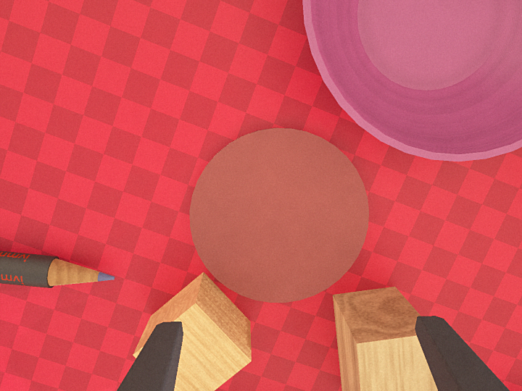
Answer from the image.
How much further along its pointing direction must the tool tip go to reach the level of the block located at x=379, y=342?
About 3.8 cm.
Alignment to the block located at x=379, y=342, two components please: lateral and vertical.
Roughly 3.9 cm right and 4.8 cm down.
How far left or right should I steer the arm to line up with the cube located at x=205, y=335?
Estimate: 3.5 cm left.
How far is the coaster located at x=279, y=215 from where the fingertips are?
I'd put it at 9.5 cm.
Is the bowl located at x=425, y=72 on the left or right of the gripper as seen in the photo?
Pretty sure it's right.
How far must I push the gripper forward so the fingertips line up with the surface at x=256, y=250?
Around 8.8 cm to go.
